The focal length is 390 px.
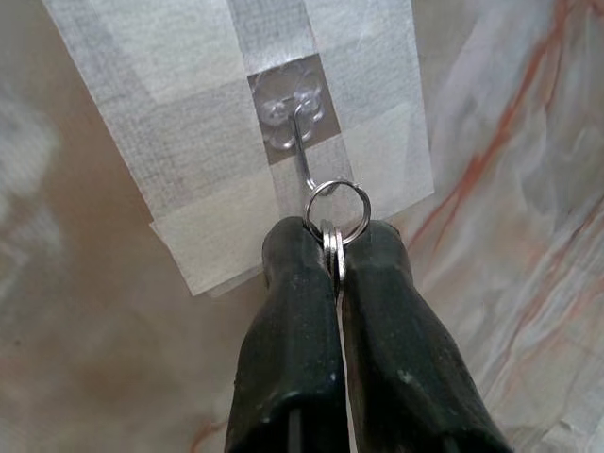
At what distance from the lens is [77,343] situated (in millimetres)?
109

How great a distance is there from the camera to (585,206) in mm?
258

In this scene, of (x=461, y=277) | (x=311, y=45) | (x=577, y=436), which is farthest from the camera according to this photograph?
(x=577, y=436)

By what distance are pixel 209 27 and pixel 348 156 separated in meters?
0.06

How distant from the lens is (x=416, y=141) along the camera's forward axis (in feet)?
0.47

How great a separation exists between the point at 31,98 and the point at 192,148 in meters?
0.04

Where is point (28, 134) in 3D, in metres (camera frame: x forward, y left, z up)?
(0.081, 0.061, 0.019)

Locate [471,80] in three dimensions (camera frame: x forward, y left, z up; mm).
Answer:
(144, -61, 55)

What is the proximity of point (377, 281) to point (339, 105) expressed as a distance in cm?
6.3

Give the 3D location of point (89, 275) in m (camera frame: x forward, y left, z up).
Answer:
(0.102, 0.060, -0.014)

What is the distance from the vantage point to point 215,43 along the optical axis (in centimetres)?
9.2

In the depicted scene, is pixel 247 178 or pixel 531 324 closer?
pixel 247 178

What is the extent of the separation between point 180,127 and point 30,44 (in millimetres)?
33

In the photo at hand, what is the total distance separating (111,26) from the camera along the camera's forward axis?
0.08 metres

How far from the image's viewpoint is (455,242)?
0.19 metres

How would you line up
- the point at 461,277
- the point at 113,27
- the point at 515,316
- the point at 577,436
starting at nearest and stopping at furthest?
the point at 113,27 < the point at 461,277 < the point at 515,316 < the point at 577,436

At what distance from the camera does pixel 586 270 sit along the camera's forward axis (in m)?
0.33

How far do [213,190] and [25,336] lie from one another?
2.51 inches

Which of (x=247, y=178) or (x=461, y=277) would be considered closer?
(x=247, y=178)

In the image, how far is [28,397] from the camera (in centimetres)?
10.9

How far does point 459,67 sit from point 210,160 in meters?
0.10

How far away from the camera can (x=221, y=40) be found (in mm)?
92

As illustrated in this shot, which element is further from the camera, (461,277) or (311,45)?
(461,277)
